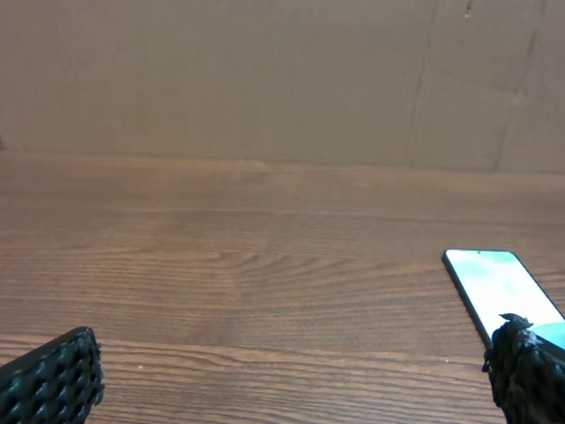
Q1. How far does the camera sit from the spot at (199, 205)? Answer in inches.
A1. The distance from the camera to the spot at (199, 205) is 19.4 inches.

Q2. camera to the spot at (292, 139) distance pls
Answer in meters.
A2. The spot at (292, 139) appears at a camera distance of 0.605 meters.

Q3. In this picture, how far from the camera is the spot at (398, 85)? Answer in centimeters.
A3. The estimated depth of the spot at (398, 85) from the camera is 55.8 centimeters.

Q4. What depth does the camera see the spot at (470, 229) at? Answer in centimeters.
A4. The z-distance from the camera to the spot at (470, 229) is 45.7 centimeters.

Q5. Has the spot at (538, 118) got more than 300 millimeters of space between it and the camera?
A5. yes

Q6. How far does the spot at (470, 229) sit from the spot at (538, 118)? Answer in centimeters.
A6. The Euclidean distance from the spot at (538, 118) to the spot at (470, 229) measures 25.5 centimeters.

